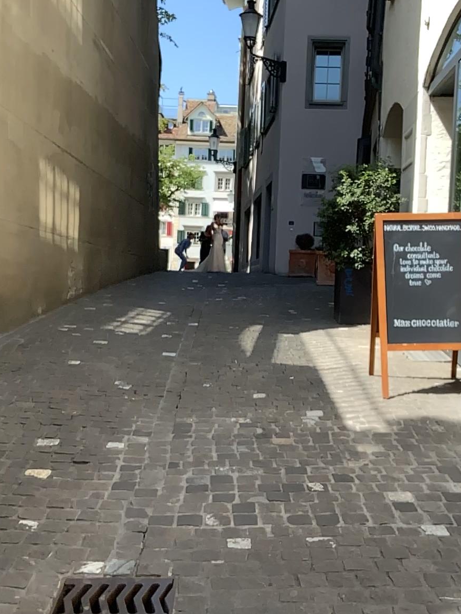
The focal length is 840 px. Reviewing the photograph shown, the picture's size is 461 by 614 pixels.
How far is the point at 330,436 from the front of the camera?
14.6ft

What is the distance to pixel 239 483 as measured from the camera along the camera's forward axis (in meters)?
3.76

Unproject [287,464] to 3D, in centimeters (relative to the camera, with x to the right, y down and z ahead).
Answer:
(27, 75, 402)

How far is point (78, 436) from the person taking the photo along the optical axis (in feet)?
14.2

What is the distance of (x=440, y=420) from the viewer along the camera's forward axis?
4.71 m

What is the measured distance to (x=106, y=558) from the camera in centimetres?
301

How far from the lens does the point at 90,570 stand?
2.88 metres

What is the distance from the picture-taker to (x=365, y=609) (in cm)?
264

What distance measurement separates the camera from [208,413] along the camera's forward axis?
4.91m

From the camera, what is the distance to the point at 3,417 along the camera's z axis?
4575 mm
